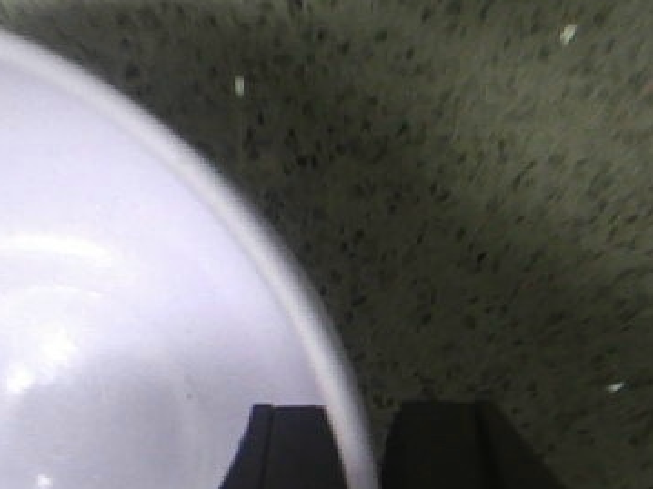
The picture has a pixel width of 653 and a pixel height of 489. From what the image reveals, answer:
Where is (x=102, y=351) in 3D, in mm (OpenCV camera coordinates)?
(-38, 18, 155)

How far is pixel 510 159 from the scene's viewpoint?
0.543ft

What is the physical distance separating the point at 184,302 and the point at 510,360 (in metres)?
0.062

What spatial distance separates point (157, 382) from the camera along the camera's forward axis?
6.10 inches

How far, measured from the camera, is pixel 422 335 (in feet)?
0.550

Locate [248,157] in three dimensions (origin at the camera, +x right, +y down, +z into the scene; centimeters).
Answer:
(-1.4, -1.6, 16.6)

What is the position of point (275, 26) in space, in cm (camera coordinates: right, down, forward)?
(-0.9, -4.0, 16.4)

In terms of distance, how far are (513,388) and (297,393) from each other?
0.168ft

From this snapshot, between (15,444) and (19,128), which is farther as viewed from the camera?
(15,444)

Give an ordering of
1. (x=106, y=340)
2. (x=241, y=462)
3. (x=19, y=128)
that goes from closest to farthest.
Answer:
1. (x=241, y=462)
2. (x=19, y=128)
3. (x=106, y=340)

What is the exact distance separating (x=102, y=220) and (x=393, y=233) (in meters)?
0.053

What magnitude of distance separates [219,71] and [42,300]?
5.1 centimetres

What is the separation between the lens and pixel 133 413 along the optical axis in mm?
156

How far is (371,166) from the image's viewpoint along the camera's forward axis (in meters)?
0.165

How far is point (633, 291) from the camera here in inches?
6.55

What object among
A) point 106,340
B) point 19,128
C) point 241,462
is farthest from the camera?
point 106,340

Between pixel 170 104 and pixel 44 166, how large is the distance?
3.4 cm

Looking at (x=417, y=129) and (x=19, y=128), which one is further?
(x=417, y=129)

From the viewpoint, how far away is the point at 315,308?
11.5 centimetres

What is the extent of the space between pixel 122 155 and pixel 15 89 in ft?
0.055

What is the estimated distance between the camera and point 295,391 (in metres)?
0.136

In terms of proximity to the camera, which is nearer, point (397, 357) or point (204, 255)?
point (204, 255)

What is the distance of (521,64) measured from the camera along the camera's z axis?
0.165 meters
